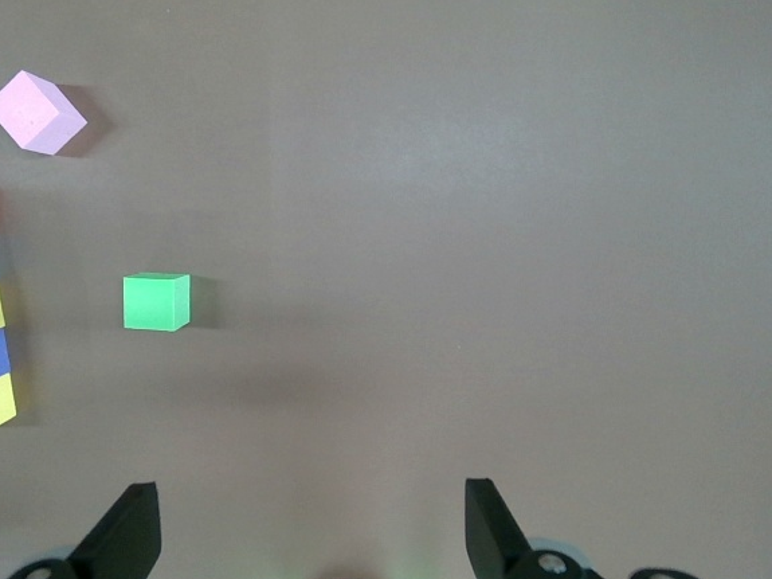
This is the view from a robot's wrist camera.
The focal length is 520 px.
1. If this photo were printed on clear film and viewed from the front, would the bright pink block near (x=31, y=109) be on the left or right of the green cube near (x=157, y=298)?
left
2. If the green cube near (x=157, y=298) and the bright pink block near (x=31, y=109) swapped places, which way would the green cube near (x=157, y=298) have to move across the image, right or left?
left
